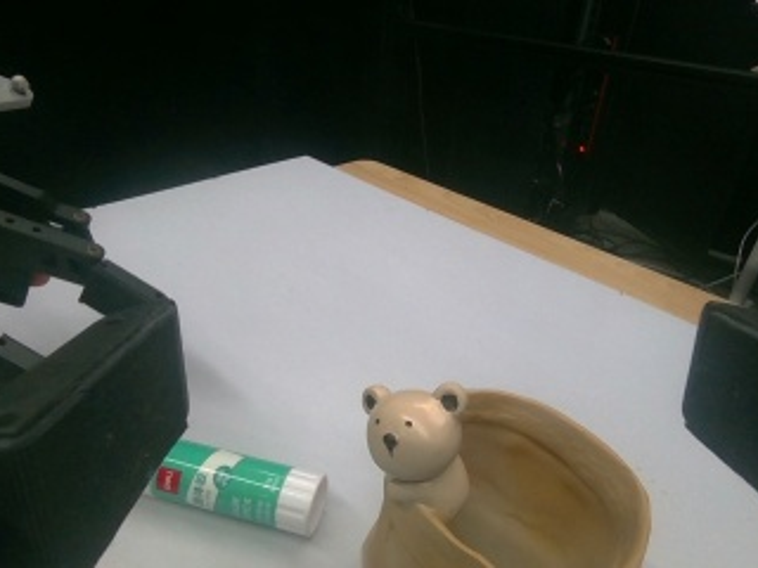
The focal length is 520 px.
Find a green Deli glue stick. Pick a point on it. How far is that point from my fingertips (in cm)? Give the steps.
Where the fingertips would meet: at (417, 323), depth ~ 11.2 cm
Green Deli glue stick: at (238, 486), depth ~ 21.0 cm
Forward = object depth - fingertip depth = 21.0 - 11.2 = 9.8 cm
Right of the fingertips ~ -6.6 cm
Down from the fingertips ~ 7.4 cm
Straight-line distance = sqrt(forward**2 + right**2 + down**2) = sqrt(9.8**2 + (-6.6)**2 + 7.4**2) = 13.9 cm
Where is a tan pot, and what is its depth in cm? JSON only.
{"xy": [555, 507], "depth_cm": 19.2}
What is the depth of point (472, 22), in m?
1.322
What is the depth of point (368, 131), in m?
1.419
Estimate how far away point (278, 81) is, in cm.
119.4
